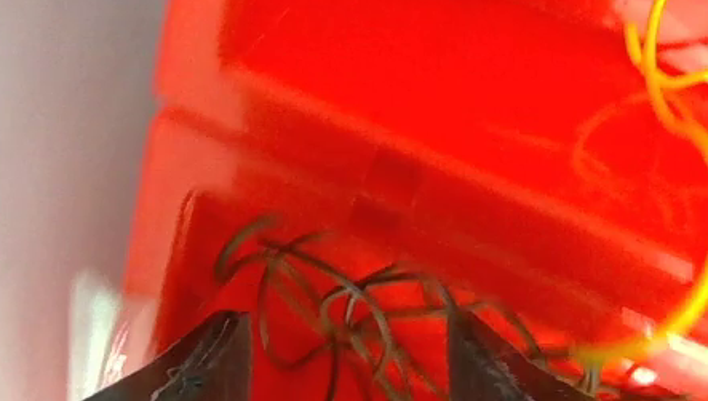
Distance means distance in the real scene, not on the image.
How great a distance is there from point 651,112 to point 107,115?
5.91 inches

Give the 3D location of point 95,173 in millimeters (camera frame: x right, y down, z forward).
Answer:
(-83, -8, 218)

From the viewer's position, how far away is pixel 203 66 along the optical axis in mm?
112

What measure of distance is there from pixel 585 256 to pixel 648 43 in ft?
0.21

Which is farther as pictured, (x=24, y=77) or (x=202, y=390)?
(x=24, y=77)

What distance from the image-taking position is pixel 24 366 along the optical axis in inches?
10.74

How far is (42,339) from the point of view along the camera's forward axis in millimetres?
265

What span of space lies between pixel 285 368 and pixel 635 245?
0.14 meters

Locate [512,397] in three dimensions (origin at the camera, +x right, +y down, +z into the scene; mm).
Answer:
(21, 27, 90)

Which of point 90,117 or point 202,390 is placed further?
point 90,117

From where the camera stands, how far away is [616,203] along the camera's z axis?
0.369ft

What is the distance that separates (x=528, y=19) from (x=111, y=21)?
0.365 feet

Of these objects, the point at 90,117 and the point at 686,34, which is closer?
the point at 686,34

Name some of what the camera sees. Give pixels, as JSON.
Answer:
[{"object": "black cable", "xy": [381, 331]}]

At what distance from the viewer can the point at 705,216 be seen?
0.12m

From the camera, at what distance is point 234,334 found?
0.12 metres

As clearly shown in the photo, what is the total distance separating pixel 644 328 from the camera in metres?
0.11

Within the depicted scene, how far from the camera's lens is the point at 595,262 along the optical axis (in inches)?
4.25
